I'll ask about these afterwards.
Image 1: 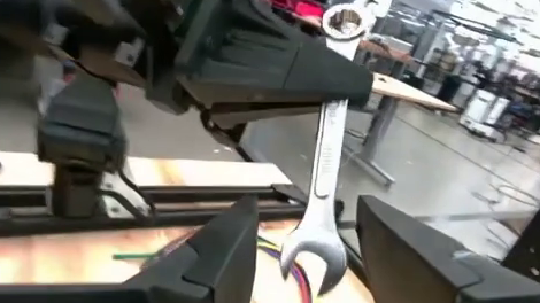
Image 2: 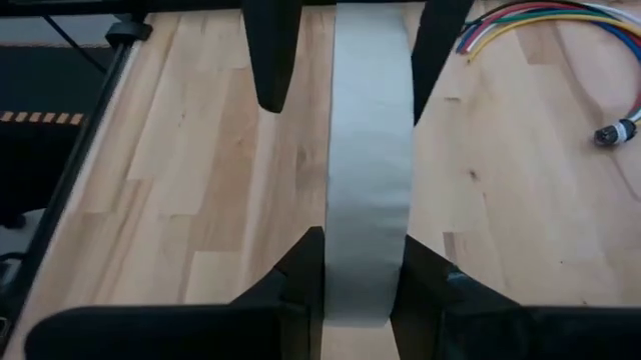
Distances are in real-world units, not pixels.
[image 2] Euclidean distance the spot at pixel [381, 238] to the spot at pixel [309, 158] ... 10 inches
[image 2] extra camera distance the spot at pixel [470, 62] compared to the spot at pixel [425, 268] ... 12 inches
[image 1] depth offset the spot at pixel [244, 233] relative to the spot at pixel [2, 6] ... -4 inches
